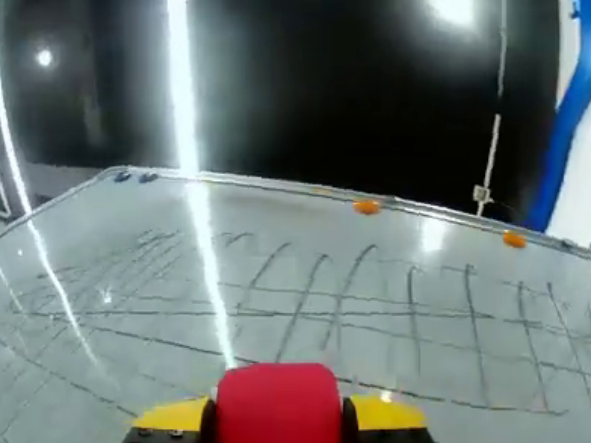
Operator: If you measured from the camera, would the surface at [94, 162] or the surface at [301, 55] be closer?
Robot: surface at [301, 55]
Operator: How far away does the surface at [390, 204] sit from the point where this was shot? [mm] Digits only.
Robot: 327
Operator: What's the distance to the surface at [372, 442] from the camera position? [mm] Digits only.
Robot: 73
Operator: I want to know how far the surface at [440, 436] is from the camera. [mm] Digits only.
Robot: 108
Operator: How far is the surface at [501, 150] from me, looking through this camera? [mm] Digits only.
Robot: 1460
